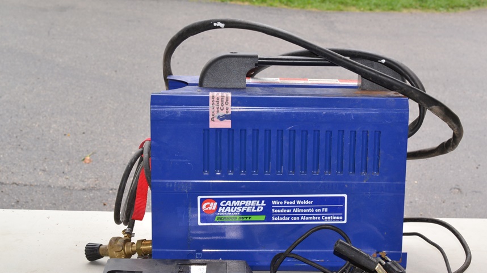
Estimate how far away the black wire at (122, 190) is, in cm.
174.4
